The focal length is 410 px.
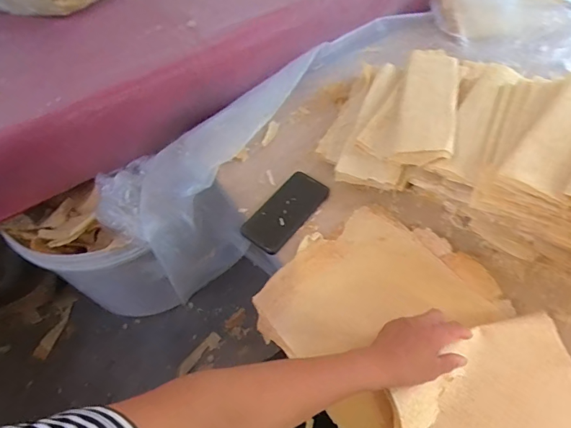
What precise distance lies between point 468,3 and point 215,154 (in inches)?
26.55

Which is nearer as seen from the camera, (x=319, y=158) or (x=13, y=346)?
(x=319, y=158)

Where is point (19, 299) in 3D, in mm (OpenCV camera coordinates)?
(-728, 234, 1135)

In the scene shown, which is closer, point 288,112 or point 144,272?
point 288,112

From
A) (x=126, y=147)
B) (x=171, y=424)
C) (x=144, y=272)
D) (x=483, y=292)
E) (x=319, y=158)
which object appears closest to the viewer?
(x=171, y=424)

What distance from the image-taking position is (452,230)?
2.282ft

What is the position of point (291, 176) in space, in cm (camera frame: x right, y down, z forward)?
(1.1, -7.0, 76.8)

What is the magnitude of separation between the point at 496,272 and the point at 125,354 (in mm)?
1069

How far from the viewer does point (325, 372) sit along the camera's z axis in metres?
0.430

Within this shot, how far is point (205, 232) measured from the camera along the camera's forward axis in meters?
0.818

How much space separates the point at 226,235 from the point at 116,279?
32.3 centimetres

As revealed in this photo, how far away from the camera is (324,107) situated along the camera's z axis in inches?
33.82

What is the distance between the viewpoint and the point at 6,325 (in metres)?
1.173

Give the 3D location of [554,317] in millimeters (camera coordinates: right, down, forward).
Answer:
(393, 151, 606)

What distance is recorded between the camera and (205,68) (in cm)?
93.5

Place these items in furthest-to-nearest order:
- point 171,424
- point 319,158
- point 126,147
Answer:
point 126,147
point 319,158
point 171,424

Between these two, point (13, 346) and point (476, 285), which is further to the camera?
point (13, 346)

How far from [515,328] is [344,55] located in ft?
2.178

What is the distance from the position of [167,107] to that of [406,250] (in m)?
0.829

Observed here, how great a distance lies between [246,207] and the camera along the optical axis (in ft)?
2.470

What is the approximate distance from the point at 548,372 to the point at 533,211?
21.8 cm

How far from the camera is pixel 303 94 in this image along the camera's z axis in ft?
2.900

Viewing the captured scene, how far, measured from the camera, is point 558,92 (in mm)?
665
